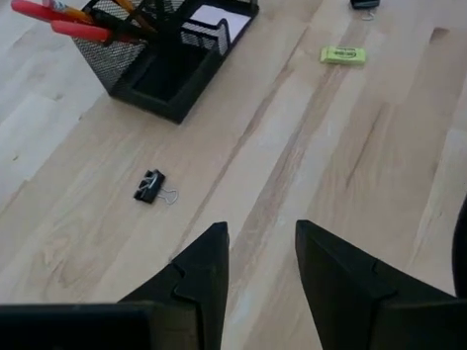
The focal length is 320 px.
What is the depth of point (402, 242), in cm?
27.7
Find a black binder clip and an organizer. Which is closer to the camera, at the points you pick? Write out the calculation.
Black binder clip: pixel (149, 191), depth ~ 31.6 cm
Organizer: pixel (153, 73), depth ~ 38.6 cm
Depths: 31.6 < 38.6
Answer: black binder clip
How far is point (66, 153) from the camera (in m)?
0.36
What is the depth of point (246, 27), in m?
0.42
